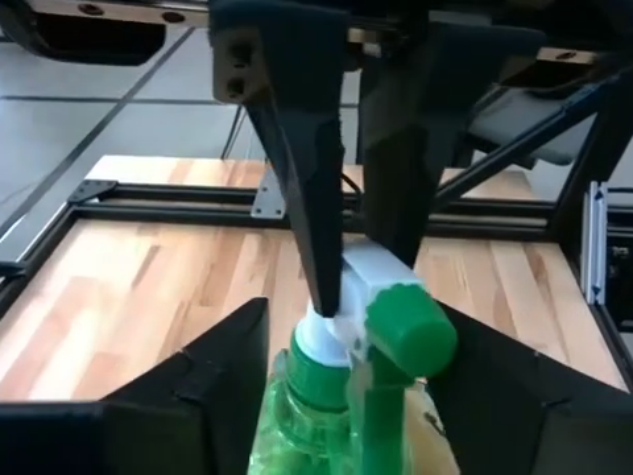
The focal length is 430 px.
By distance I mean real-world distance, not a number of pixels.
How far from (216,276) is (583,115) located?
0.483 m

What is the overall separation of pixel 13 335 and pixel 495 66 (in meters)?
0.585

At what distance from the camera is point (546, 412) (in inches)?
2.31

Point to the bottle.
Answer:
[335, 383]

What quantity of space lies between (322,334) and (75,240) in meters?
0.614

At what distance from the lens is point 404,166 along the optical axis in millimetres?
114

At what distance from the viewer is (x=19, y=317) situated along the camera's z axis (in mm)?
517

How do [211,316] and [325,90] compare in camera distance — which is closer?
[325,90]

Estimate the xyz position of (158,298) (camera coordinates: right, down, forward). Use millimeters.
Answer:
(-202, 79, 540)

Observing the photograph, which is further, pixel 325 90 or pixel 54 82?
pixel 54 82

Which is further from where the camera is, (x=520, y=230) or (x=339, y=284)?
(x=520, y=230)

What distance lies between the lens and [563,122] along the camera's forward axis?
1.635 feet

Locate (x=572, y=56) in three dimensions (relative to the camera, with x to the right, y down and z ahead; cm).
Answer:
(8.0, -5.7, 13.5)

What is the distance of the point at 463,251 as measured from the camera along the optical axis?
60.0 cm

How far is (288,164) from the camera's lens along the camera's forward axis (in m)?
0.114

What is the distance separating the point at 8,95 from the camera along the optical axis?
3.023 meters

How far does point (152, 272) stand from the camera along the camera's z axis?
1.880ft

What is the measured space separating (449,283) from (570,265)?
173mm
